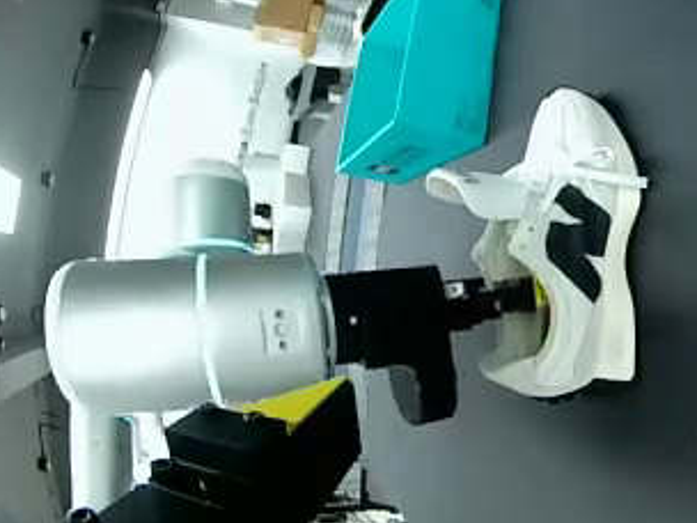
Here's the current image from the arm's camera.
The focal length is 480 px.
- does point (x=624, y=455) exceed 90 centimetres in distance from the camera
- nope
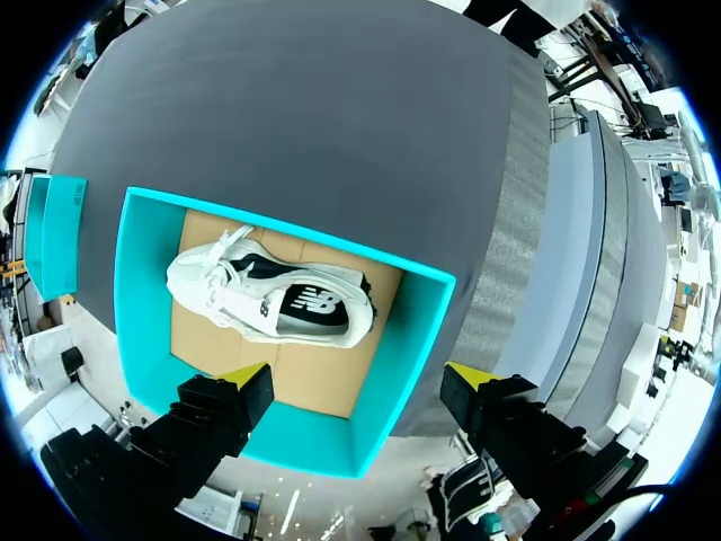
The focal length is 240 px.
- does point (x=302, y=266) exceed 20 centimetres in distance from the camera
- yep
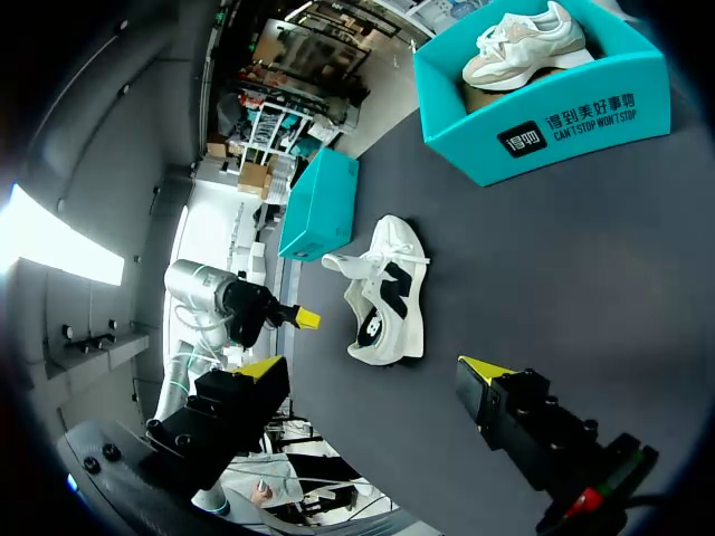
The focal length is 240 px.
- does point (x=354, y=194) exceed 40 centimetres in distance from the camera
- yep
